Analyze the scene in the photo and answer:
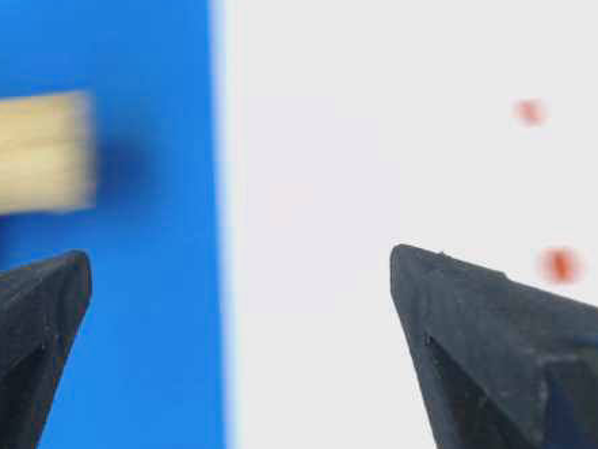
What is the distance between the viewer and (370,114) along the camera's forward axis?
37.3 cm

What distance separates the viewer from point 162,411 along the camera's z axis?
0.318m

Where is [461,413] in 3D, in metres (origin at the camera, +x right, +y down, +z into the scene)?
(0.023, 0.027, 0.128)

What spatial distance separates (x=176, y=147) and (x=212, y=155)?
0.015 metres

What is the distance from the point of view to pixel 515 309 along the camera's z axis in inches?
4.51

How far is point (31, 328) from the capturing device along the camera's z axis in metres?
0.124

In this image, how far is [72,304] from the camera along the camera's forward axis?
0.472 ft

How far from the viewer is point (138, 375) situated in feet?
1.057

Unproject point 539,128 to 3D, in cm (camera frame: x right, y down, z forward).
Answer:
(9.6, -3.8, 35.8)

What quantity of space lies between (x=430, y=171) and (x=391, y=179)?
1.6cm

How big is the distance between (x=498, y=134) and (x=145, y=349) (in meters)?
0.162

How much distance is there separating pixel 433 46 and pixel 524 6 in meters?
0.045

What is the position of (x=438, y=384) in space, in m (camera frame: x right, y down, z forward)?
(0.021, 0.024, 0.132)

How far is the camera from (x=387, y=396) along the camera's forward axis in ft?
1.063

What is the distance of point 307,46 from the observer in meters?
0.388

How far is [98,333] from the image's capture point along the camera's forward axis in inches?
12.92

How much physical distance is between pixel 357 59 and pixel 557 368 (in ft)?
0.995

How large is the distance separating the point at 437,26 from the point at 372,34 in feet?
0.092
